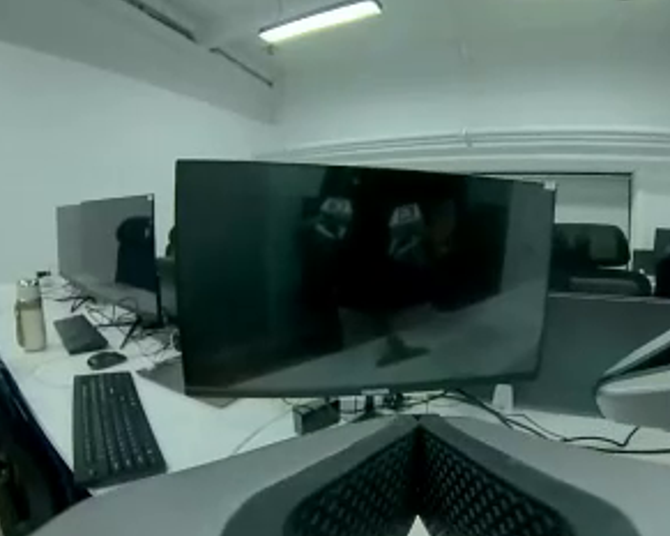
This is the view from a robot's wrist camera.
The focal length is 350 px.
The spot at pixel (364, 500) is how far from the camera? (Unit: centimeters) 8.5 cm
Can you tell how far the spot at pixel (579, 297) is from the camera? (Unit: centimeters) 56.5 cm
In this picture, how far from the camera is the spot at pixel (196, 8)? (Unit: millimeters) 3210 mm
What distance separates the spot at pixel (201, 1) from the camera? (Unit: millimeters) 3087 mm
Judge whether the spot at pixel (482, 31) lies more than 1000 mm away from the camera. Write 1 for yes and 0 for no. 1
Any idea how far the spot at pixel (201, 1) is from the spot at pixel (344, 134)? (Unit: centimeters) 218.0 cm
